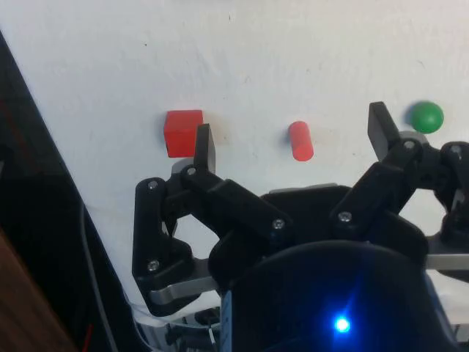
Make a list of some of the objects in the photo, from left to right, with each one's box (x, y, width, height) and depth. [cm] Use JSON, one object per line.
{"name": "red cube", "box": [164, 110, 39, 48], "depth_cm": 61.1}
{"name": "red cylinder", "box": [289, 121, 25, 40], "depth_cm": 63.2}
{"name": "green ball", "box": [410, 101, 34, 33], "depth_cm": 61.0}

